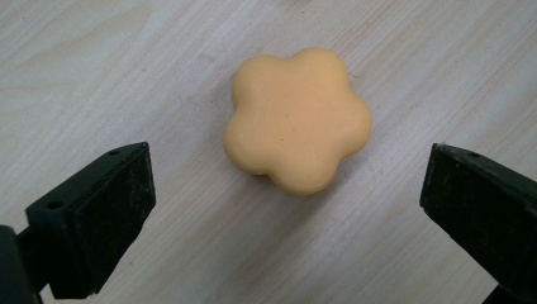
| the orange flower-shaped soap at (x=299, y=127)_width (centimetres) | 6 |
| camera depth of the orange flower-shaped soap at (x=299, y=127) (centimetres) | 11 |
